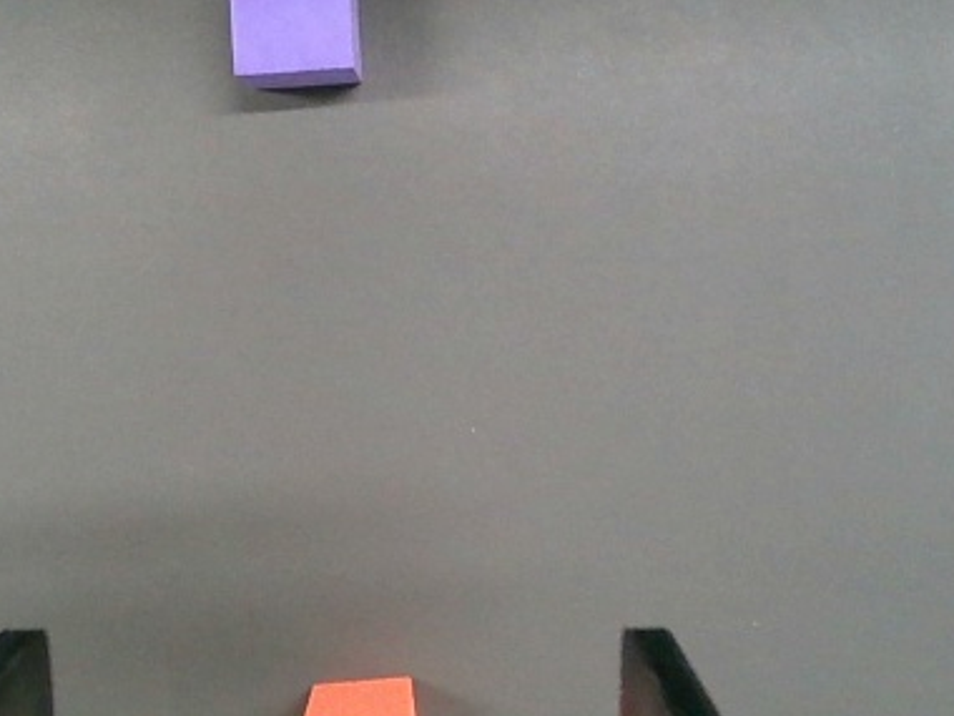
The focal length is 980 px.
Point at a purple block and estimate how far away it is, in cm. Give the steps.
Pixel: (292, 1)
Edge pixels: (231, 22), (358, 14)
Apparent size = sqrt((358 - 231)^2 + (22 - 14)^2) = 127 px
True size ≈ 6.5 cm
Depth = focal length * true size / apparent size = 980 * 6.5 / 127 = 50.2 cm
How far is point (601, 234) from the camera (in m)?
0.547
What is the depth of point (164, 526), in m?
0.581
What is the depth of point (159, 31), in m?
0.548
